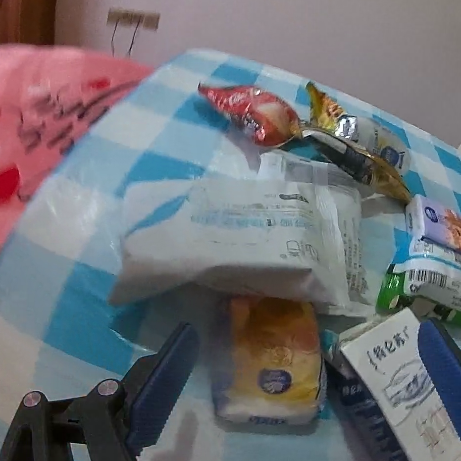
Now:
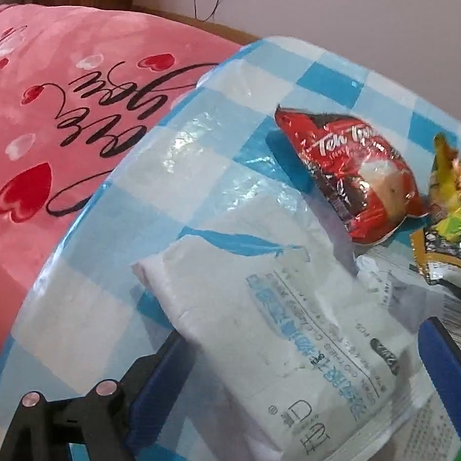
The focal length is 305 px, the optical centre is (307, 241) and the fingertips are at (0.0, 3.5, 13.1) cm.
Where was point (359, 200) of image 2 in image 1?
[257, 124]
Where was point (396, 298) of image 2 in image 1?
[289, 169]
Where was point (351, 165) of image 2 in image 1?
[250, 108]
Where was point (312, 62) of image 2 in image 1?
[221, 63]
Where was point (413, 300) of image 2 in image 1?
[303, 169]
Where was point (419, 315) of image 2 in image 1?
[308, 176]
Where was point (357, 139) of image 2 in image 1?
[253, 95]
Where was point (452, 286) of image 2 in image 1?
[323, 147]
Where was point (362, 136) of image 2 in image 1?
[256, 93]
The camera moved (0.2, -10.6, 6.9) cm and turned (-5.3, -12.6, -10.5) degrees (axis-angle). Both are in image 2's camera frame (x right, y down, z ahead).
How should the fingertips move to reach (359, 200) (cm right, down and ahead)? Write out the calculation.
In image 1: (257, 124)
Lens distortion: too large to triangulate
Depth by eye ≈ 17.6 cm
Right of the camera = (x − centre x) × depth / focal length = (359 − 307) × 17.6 / 305 = 3.0 cm
Down from the camera = (y − centre y) × depth / focal length = (200 − 241) × 17.6 / 305 = -2.4 cm
From the fingertips = (right, down, depth) − fingertips = (3.0, -2.4, 17.6) − (0.0, 3.5, 13.1) = (3.0, -5.9, 4.5) cm
Between the fingers? no
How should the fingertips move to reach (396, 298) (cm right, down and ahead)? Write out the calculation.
In image 1: (289, 169)
Lens distortion: small
Without the rotation = (289, 169) rotated by (5.3, 12.6, 10.5) degrees = (373, 141)
Parallax in y = 141 − 298 = -157 px
Pixels from centre = 141 − 241 = -100 px
Depth = (focal length × move down − pixels from centre × move ahead) / parallax = (305 × (-10.6) − (-100) × 6.9) / (-157) = (-3233 − (-690)) / (-157) = -2543 / (-157) = 16.2 cm
Right of the camera ≈ 4.9 cm
Down from the camera ≈ 3.2 cm
From the fingertips = (right, down, depth) − fingertips = (4.9, 3.2, 16.2) − (0.0, 3.5, 13.1) = (4.9, -0.3, 3.1) cm
Between the fingers? no
